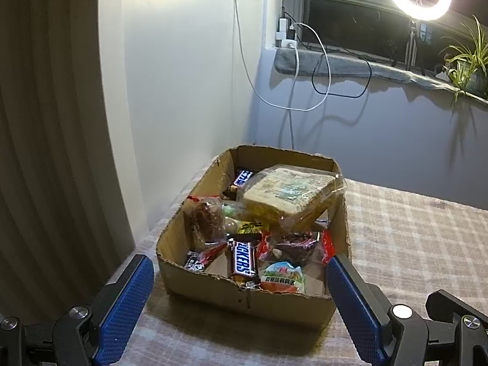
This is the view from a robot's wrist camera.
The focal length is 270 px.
In the real world, how wide is the bagged sandwich bread? (in inches)
Answer:
4.8
what is distance of the cardboard box to the camera
(in inches)
Answer:
8.4
Depth estimate for the white wall panel, please. (in inches)
Answer:
13.1
